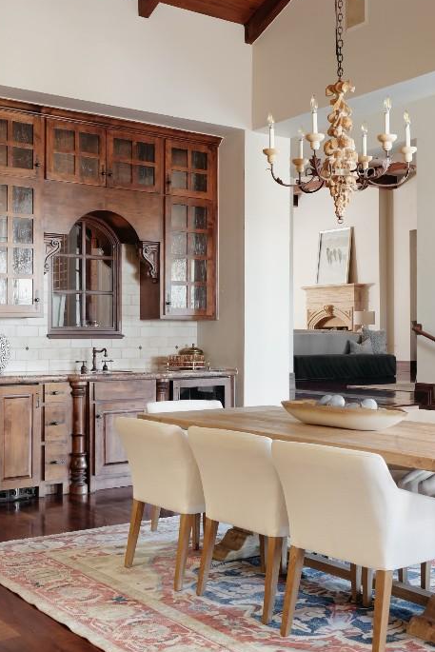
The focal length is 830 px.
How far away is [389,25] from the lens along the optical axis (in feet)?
18.2

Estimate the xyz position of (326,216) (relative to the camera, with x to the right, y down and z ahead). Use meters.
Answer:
(2.17, -2.17, 16.40)

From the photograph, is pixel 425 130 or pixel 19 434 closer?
pixel 19 434

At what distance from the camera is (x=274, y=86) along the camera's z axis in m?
6.52

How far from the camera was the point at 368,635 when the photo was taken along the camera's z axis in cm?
309

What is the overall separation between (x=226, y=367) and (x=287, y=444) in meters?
3.97

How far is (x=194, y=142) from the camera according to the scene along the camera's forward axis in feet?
22.4

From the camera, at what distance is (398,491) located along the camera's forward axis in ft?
9.08

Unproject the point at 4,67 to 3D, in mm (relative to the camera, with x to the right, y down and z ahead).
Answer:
(-1433, -1740, 5566)

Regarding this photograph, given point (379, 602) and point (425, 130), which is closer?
point (379, 602)

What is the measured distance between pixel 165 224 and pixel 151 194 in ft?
0.85

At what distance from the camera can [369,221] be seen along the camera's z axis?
15397mm

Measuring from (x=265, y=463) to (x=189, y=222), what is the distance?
394cm

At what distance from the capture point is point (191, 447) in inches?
137

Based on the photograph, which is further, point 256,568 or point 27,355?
point 27,355

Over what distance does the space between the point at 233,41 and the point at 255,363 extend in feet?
8.58

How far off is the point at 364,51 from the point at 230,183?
1627mm

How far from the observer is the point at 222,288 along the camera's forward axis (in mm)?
6990

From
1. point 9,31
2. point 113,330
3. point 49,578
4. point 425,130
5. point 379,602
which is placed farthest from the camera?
point 425,130

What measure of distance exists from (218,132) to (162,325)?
5.50ft

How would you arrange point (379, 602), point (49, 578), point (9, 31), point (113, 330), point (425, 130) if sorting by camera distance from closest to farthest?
1. point (379, 602)
2. point (49, 578)
3. point (9, 31)
4. point (113, 330)
5. point (425, 130)

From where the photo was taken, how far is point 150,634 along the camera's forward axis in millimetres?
3113

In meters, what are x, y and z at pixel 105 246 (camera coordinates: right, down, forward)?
(-0.92, -0.65, 6.76)
